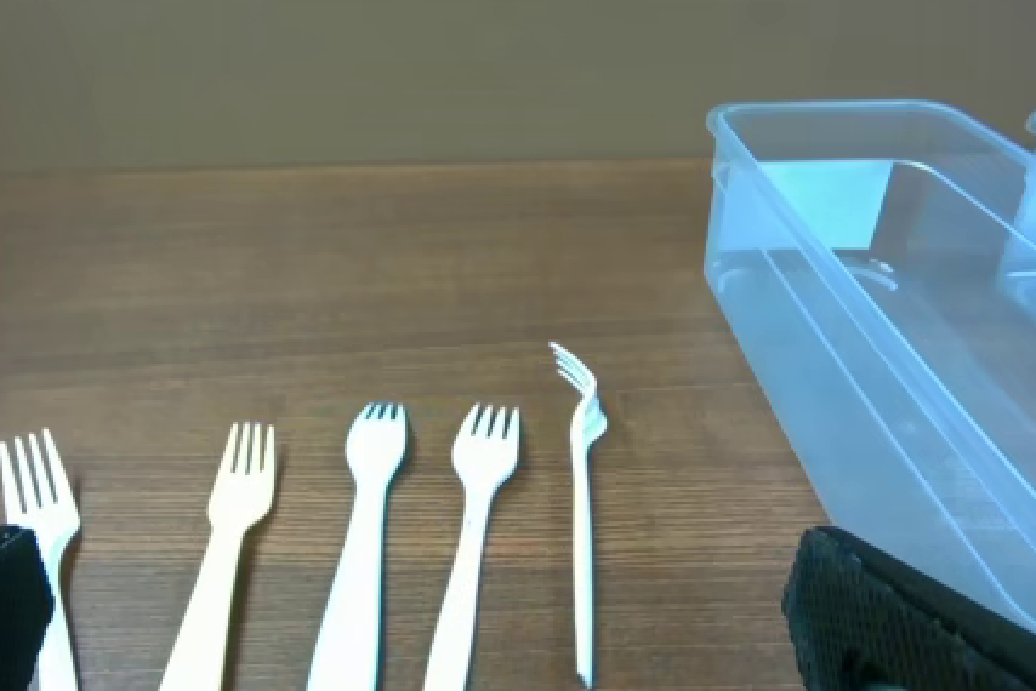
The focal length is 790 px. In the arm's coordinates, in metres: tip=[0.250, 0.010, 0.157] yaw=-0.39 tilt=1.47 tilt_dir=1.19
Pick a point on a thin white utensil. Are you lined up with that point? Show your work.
Thin white utensil: pixel (343, 672)
Going straight down, the gripper lands: below the picture
Error right in the picture ≈ -0.031 m
Error up in the picture ≈ 0.090 m
Picture right, in the arm's axes = (cos(yaw), sin(yaw)) = (cos(-0.39), sin(-0.39)) = (0.925, -0.380)
Picture up, in the arm's axes = (-sin(yaw), cos(yaw)) = (0.380, 0.925)
Move = error right × picture right + error up × picture up = -0.031 × (0.925, -0.380) + 0.090 × (0.380, 0.925) = (0.006, 0.095) m
Goal = tip + move = (0.250, 0.010) + (0.006, 0.095) = (0.256, 0.105) m
Length of the move = √(0.006² + 0.095²) = 0.095 m
Lined up (within 0.02 m)? 0.095 ≥ 0.02, so no
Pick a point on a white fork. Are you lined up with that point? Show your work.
White fork: pixel (52, 515)
Going straight down, the gripper lands: below the picture
Error right in the picture ≈ -0.159 m
Error up in the picture ≈ 0.160 m
Picture right, in the arm's axes = (cos(yaw), sin(yaw)) = (cos(-0.39), sin(-0.39)) = (0.925, -0.380)
Picture up, in the arm's axes = (-sin(yaw), cos(yaw)) = (0.380, 0.925)
Move = error right × picture right + error up × picture up = -0.159 × (0.925, -0.380) + 0.160 × (0.380, 0.925) = (-0.086, 0.208) m
Goal = tip + move = (0.250, 0.010) + (-0.086, 0.208) = (0.164, 0.218) m
Length of the move = √((-0.086)² + 0.208²) = 0.225 m
Lined up (within 0.02 m)? 0.225 ≥ 0.02, so no
